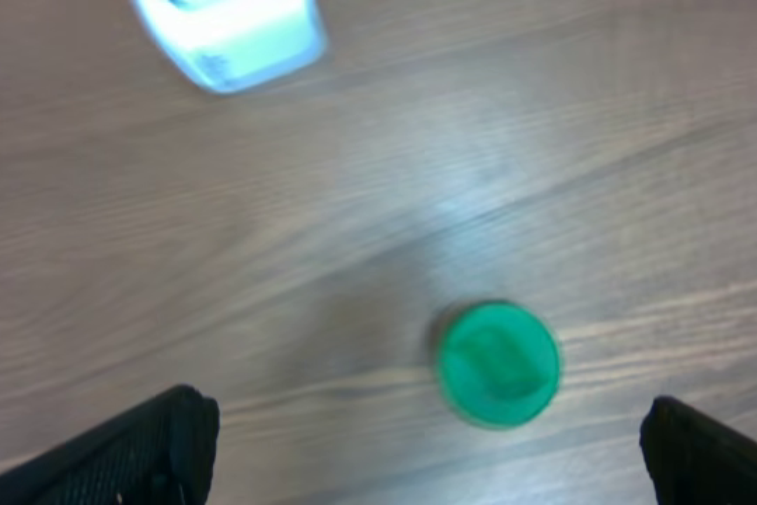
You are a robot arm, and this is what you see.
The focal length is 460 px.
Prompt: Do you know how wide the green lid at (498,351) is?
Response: 6.5 centimetres

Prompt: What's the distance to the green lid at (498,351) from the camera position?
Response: 23.9 centimetres

